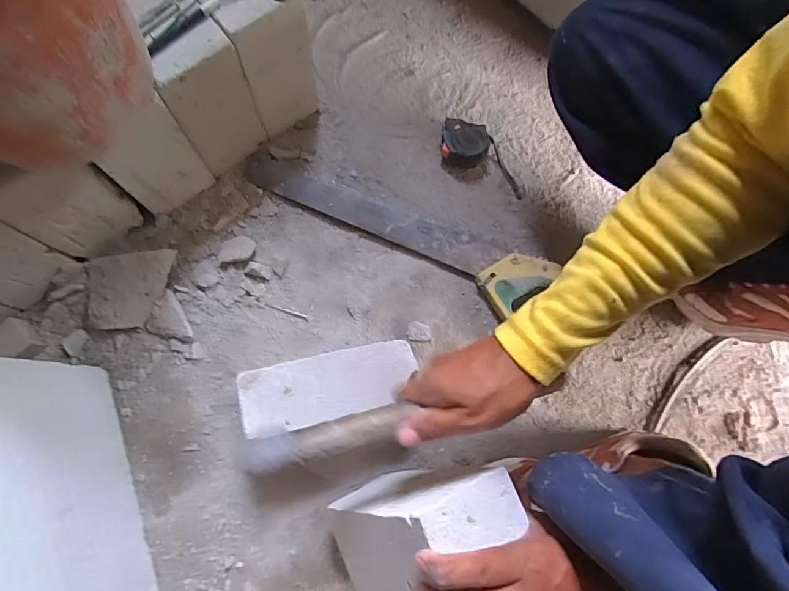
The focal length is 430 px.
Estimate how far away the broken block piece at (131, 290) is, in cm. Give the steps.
Edges: (87, 264), (175, 264)
Physical size ~ 11.9 cm
Apparent size = 175 - 87 = 88 px
Depth = focal length * physical size / apparent size = 430 * 11.9 / 88 = 58.1 cm
